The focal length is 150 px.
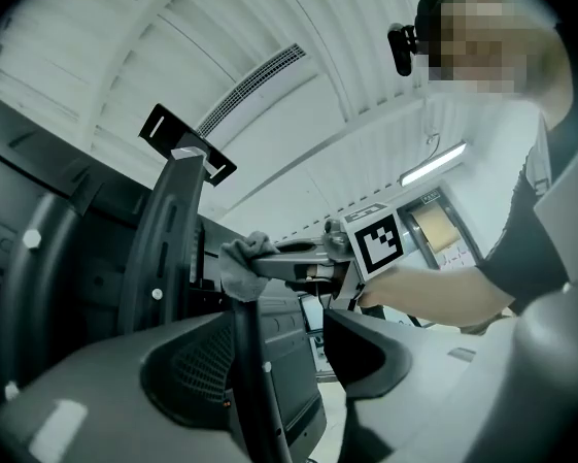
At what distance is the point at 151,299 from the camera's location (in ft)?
0.39

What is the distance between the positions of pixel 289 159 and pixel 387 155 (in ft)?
5.11

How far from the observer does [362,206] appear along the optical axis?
8.983 ft

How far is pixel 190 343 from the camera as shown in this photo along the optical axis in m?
0.05

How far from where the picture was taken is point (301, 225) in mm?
3030

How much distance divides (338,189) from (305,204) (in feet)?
1.86

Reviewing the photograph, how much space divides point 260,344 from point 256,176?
1430 mm

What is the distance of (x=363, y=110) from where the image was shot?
4.318 feet

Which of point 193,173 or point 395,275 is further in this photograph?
point 193,173

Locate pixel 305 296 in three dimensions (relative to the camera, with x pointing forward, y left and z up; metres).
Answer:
(3.104, -0.356, -1.357)

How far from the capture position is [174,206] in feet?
0.62

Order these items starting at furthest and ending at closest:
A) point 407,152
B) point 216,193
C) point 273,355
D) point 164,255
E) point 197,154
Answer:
point 407,152 > point 216,193 > point 197,154 > point 273,355 > point 164,255

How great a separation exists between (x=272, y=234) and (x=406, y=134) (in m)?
2.73

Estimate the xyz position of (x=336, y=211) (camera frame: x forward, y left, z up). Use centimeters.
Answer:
(290.0, -89.8, 37.3)

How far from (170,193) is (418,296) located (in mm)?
371

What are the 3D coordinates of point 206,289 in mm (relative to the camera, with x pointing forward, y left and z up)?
(191, 114, -80)

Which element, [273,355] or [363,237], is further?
[273,355]

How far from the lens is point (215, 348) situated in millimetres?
64

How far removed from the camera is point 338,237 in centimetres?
19.1

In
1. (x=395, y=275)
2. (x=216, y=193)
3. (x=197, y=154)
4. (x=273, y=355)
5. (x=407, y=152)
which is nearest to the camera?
(x=395, y=275)

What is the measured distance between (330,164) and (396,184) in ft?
5.03

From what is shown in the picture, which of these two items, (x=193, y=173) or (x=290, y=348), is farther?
(x=290, y=348)

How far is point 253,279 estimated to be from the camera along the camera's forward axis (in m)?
0.19
